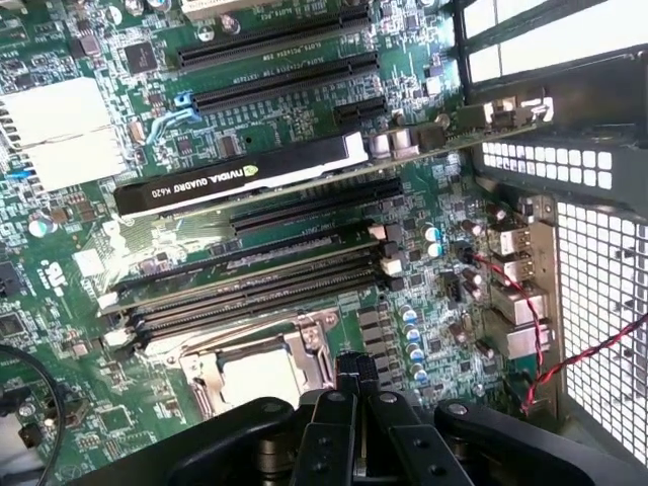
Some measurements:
If I'm looking through this camera, how far away is the spot at (99,159)? Answer in centimetres. Leave out the unit.
18
What distance is the spot at (435,439) from the camera at? Answer in centimetres. Leave out the unit.
8
Does the gap between the lens and the spot at (402,268) exceed 15 cm? Write 1 for yes and 0 for no.
1
How much further away from here is the spot at (386,309) than the spot at (490,54)? Answer in centimetres. Leave out the unit.
6
Give the depth of the spot at (515,379) relative to the camera. Answer in centimetres. Leave out the unit.
25
Less than 40 cm between the lens and the spot at (257,327)? Write 1 for yes and 0 for no.
1
Please determine how far apart the spot at (257,327) and the spot at (490,54) are. Answer in centimetres. Leave out the unit.
18
